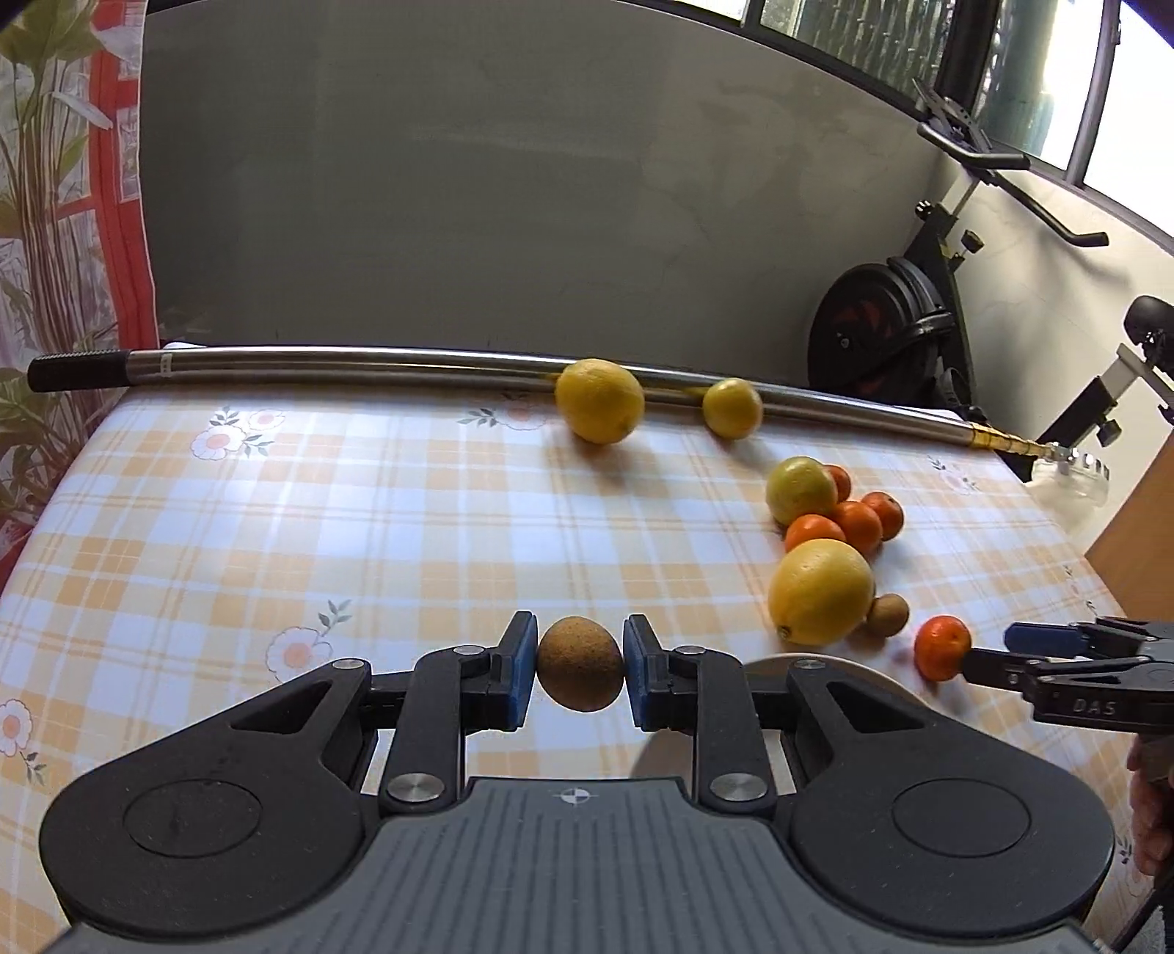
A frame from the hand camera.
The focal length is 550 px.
| width across the large lemon at (x=596, y=395) (centimeters) | 6.0 |
| the big lemon at (x=800, y=485) distance to camera (centimeters) | 32.5 |
| more distant: the small brown round fruit at (x=886, y=617) or the large lemon at (x=596, y=395) | large lemon |
| the small brown round fruit at (x=886, y=617)–the large lemon at (x=596, y=395) distance (centimeters) | 22.7 |
